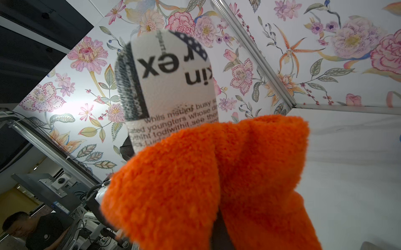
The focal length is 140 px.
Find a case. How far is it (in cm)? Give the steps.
Position in the image: (171, 82)
Opposite edges: (120, 99), (211, 71)
Apparent size = sqrt((211 - 120)**2 + (99 - 71)**2) = 95 px
Actual size ~ 5.6 cm
Depth = focal length * actual size / apparent size = 140 * 5.6 / 95 = 8.3 cm
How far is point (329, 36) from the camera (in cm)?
45.1
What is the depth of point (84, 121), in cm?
67.9
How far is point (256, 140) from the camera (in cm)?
8.0
